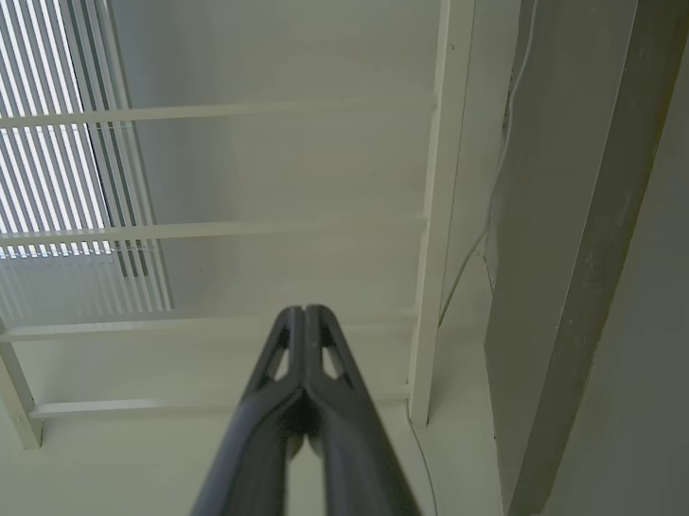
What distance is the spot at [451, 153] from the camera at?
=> ~73.7 cm.
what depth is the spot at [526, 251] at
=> ~84.0 cm.
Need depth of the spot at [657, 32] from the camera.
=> ~56.9 cm.
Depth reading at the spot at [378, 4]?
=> ~87.1 cm.
